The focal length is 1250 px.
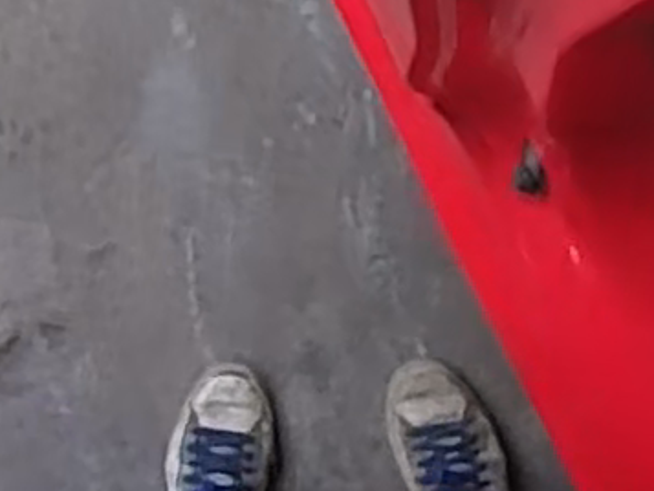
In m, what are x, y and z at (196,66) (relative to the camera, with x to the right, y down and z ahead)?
(-0.136, -0.187, 1.346)

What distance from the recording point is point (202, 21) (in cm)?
134.7

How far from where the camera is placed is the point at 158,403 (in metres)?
1.358

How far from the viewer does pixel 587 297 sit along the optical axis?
708mm

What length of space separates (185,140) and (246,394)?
278mm

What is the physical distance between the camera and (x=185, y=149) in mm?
1346

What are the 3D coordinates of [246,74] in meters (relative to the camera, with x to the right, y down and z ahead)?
(-0.084, -0.179, 1.339)

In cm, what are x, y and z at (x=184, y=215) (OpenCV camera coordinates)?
(-15.1, -3.1, 134.6)

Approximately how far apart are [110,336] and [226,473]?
7.84 inches

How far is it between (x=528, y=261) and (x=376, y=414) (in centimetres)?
63.2

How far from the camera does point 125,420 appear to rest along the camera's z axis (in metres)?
1.359

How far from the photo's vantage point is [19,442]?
1360mm

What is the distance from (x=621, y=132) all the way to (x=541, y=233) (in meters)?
0.084

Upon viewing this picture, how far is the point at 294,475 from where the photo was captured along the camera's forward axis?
4.391ft

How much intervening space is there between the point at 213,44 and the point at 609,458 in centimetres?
75.5

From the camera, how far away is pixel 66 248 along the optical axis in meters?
1.336

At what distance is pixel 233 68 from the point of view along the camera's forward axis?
4.398 ft
